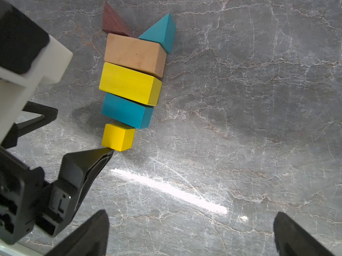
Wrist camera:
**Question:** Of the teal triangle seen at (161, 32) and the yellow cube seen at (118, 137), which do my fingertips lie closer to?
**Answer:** yellow cube

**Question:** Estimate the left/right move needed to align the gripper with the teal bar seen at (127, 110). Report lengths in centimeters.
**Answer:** left by 7.2

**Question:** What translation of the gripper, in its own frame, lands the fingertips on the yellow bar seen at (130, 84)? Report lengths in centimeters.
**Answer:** left by 6.6, up by 4.8 and forward by 11.8

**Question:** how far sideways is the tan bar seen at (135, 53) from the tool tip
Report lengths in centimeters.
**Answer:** left by 6.0

